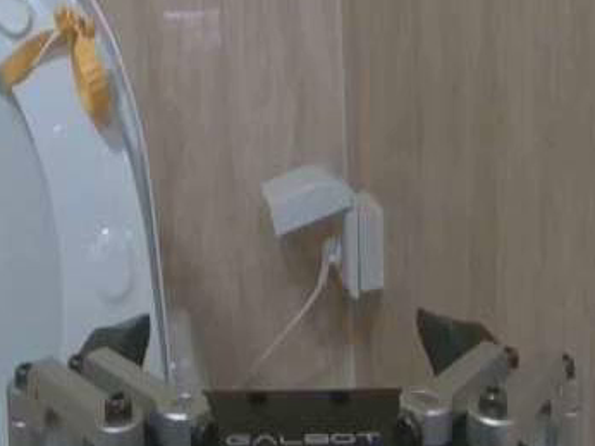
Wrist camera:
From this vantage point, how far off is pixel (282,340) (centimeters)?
85.1 centimeters
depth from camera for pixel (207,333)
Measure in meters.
0.841 meters
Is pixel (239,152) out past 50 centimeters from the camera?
yes
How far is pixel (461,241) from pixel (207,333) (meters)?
0.429 meters
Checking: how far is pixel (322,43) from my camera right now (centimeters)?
82.0 centimeters
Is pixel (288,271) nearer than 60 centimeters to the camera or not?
no
